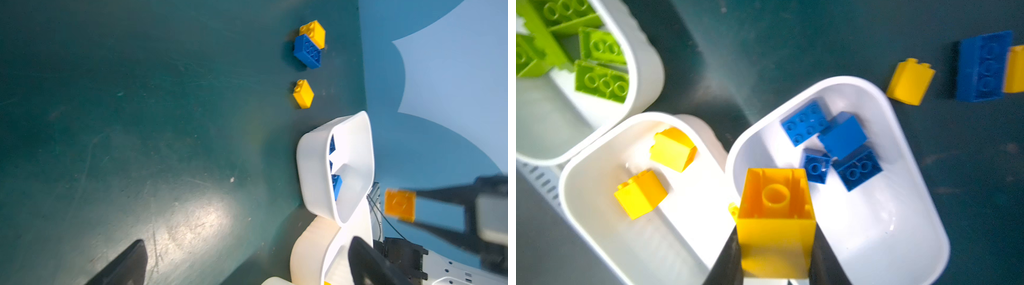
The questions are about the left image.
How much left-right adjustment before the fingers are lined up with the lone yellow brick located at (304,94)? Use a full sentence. The sideways correction needed to align the end effector with the lone yellow brick located at (304,94) is 102 mm right.
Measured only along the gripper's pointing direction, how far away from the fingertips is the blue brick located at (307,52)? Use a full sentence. In the pointing direction, the distance still to close between the jaws and the blue brick located at (307,52) is 303 mm.
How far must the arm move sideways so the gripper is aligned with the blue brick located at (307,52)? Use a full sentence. The side-to-side move that centers the gripper on the blue brick located at (307,52) is 108 mm right.
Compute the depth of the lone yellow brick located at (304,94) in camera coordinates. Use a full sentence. From the lens, the lone yellow brick located at (304,94) is about 349 mm away.
